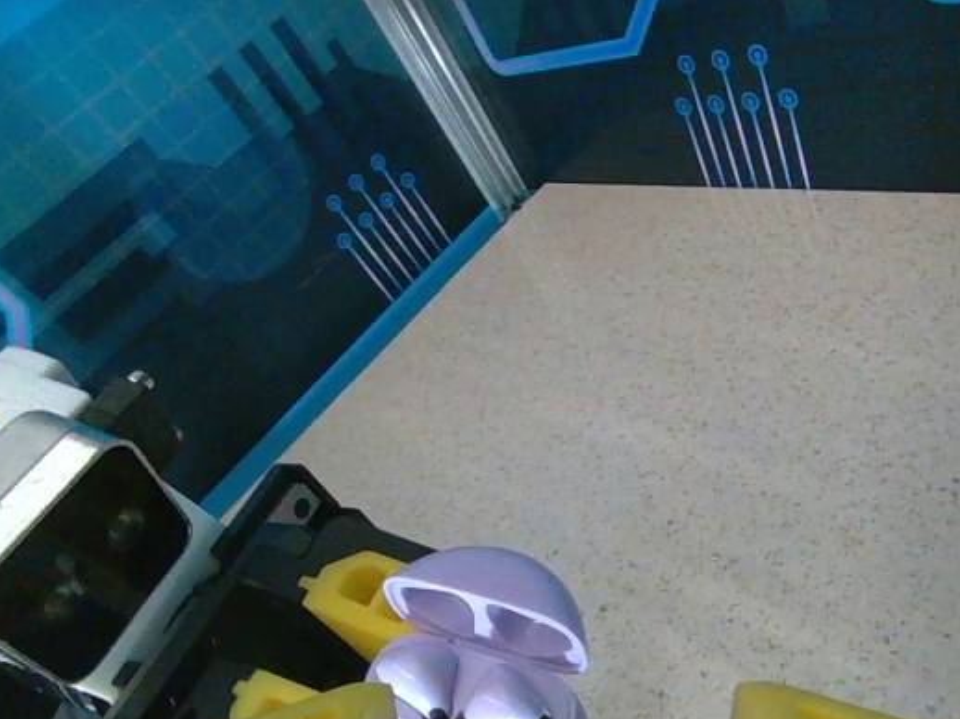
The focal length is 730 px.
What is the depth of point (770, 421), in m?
0.501
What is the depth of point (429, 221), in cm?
91.4
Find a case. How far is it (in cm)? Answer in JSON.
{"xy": [484, 603], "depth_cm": 14.4}
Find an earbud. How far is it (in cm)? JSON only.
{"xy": [505, 708], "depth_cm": 13.7}
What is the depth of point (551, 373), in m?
0.651
